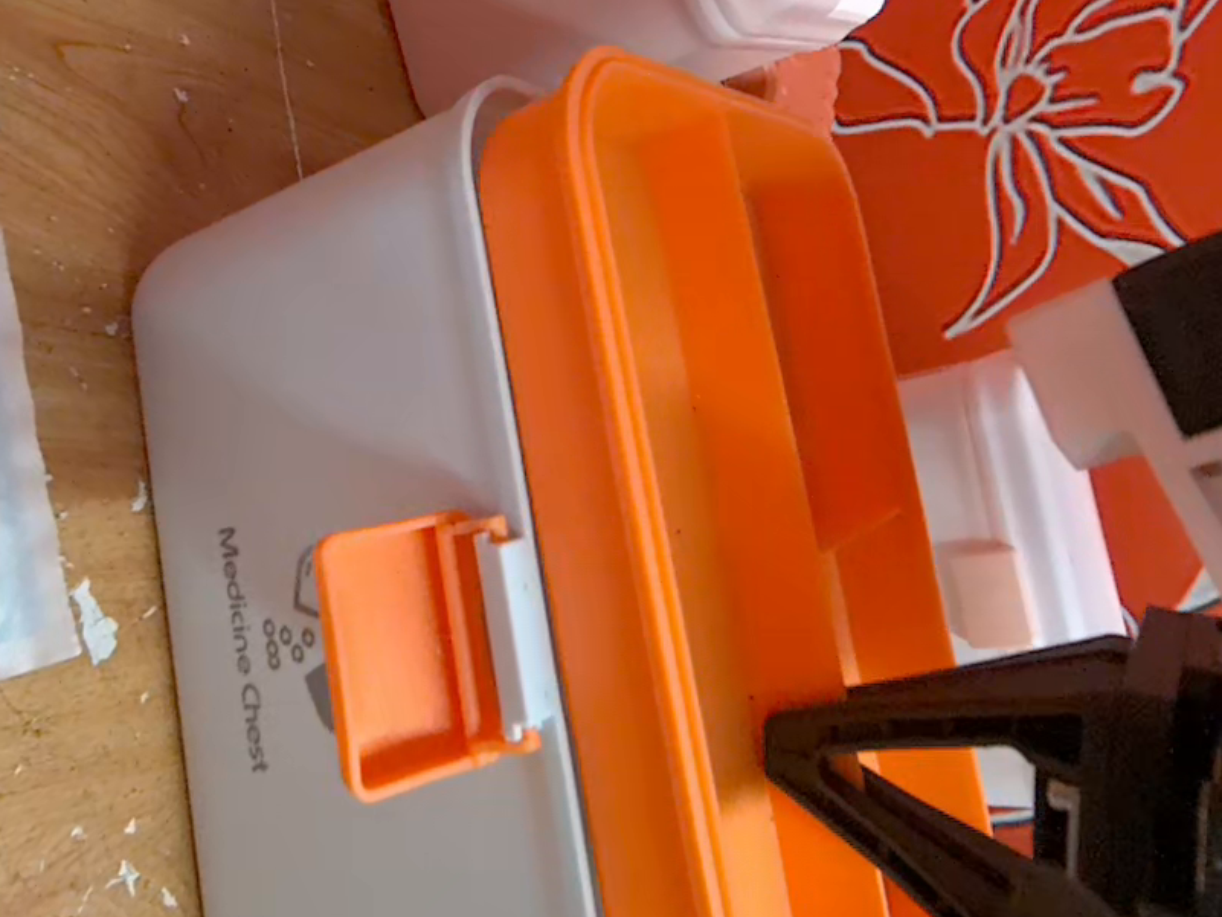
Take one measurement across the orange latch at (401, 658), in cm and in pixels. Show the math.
Physical size ≈ 3.2 cm
Edge pixels: (328, 669), (491, 645)
Size in pixels = √((491 - 328)² + (669 - 645)²) = 165 px
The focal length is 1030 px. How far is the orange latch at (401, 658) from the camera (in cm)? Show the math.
Distance from the camera = focal length × physical size / size in pixels = 1030 × 3.2 / 165 = 20.0 cm
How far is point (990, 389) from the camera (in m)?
0.517
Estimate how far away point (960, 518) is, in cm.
52.0
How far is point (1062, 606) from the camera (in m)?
0.500
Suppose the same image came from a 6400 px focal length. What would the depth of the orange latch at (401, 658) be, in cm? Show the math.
Distance from the camera = focal length × physical size / size in pixels = 6400 × 3.2 / 165 = 124.1 cm
